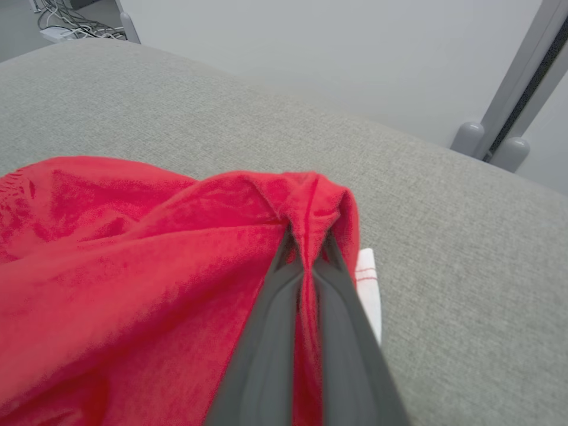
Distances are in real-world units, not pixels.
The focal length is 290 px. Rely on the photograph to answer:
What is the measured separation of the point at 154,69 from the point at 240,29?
38.0cm

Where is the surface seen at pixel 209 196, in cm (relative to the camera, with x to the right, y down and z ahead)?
(-3.1, -0.7, 12.6)

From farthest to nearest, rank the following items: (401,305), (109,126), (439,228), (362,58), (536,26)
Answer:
1. (362,58)
2. (536,26)
3. (109,126)
4. (439,228)
5. (401,305)

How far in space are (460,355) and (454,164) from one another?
16.1cm

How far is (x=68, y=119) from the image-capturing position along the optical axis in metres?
0.26

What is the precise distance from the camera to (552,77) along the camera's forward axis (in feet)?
1.14

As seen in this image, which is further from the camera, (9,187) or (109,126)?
(109,126)

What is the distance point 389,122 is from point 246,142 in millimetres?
405

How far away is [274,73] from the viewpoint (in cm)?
64.6

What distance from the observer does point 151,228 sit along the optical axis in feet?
0.42

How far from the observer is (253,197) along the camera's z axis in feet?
0.41

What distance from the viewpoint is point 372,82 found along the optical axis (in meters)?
0.51

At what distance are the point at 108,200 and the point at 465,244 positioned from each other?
8.02 inches

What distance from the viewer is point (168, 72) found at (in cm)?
32.7

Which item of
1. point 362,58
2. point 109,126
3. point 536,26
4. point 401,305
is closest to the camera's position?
point 401,305

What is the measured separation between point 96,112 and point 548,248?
0.36m

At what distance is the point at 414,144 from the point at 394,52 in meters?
0.29

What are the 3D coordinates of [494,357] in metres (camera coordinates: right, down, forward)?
(0.098, 0.067, 0.125)

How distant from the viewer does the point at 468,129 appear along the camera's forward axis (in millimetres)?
447

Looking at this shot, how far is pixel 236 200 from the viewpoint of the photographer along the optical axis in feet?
0.41

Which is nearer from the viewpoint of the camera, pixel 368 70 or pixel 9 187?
pixel 9 187

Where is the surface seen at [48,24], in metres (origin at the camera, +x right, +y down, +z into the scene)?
(-1.134, -0.909, 1.430)

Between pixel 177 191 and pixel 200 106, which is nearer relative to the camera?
pixel 177 191
